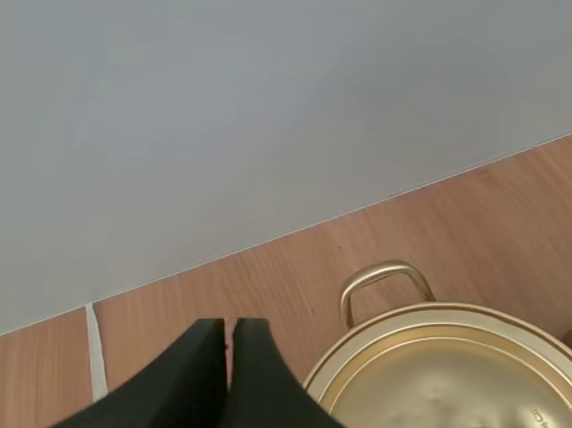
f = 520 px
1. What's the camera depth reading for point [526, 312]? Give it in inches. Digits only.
13.9
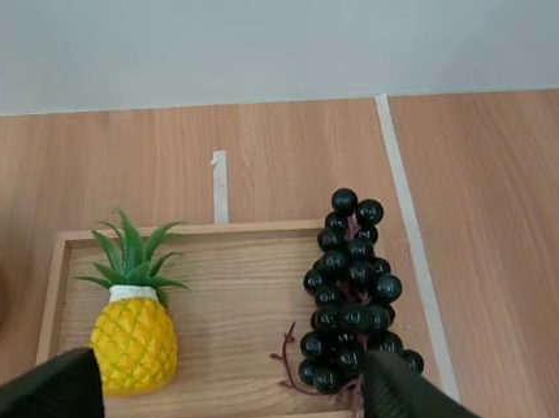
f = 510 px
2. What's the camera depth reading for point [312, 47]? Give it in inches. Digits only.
17.9
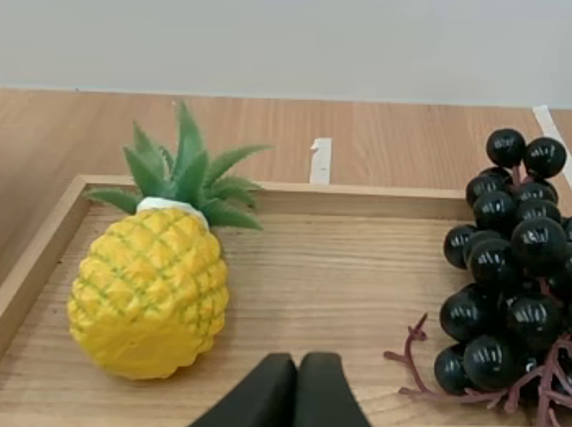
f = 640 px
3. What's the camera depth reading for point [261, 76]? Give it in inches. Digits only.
18.7
